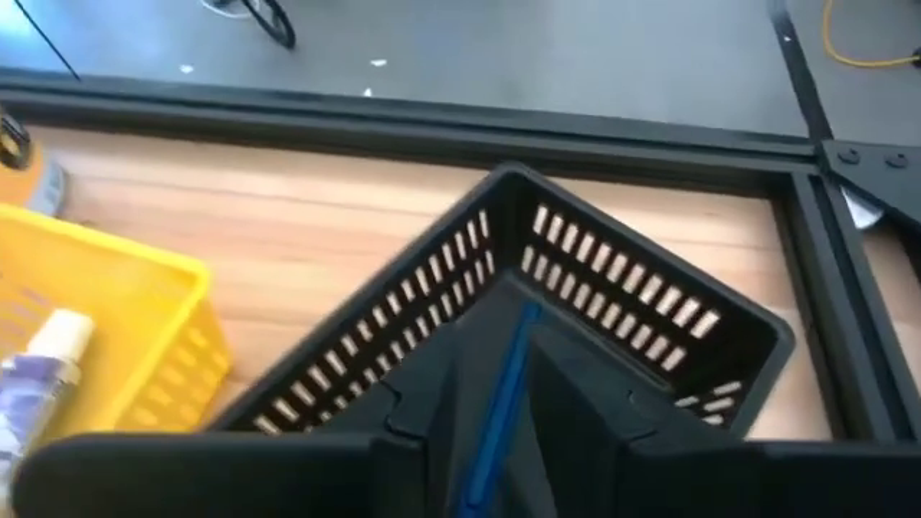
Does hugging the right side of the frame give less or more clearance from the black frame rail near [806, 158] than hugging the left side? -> Less
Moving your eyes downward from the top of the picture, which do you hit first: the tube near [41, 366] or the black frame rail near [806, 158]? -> The black frame rail
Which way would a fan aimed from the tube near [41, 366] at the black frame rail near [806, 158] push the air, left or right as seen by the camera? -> Right
